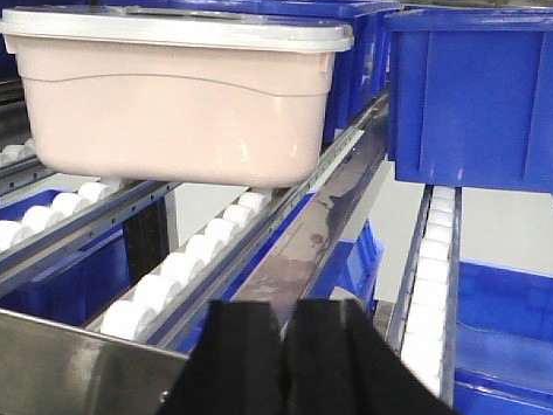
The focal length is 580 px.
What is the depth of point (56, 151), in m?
0.55
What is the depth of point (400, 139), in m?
0.60
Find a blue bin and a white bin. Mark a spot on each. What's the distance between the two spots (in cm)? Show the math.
Blue bin: pixel (523, 97), depth ≈ 55.1 cm
White bin: pixel (170, 97), depth ≈ 51.0 cm
Gap in the image plane ≈ 32.6 cm
Depth gap = 55.1 - 51.0 = 4.1 cm
Distance = √(gap in the image plane² + depth gap²) = √(32.6² + 4.1²) = 32.9 cm
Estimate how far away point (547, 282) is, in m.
1.12
